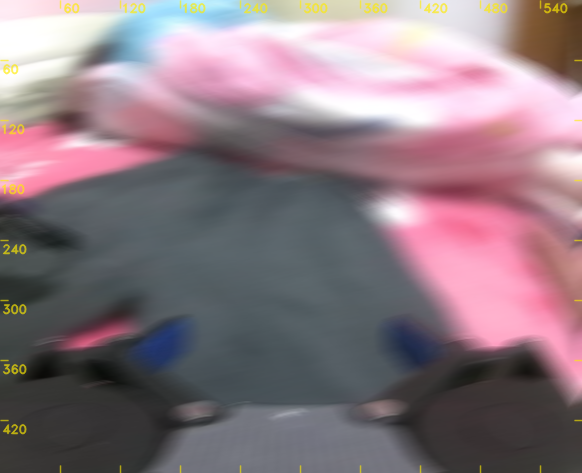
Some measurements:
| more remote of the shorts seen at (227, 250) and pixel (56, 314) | the shorts seen at (227, 250) |
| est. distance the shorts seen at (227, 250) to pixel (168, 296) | 8.4 cm |
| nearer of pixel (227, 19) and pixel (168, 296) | pixel (168, 296) |
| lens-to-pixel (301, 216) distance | 37.8 cm |
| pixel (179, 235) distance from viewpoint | 32.5 cm |
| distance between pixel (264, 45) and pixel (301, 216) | 38.2 cm |
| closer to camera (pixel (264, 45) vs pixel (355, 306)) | pixel (355, 306) |
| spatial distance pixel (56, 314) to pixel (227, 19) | 87.0 cm |
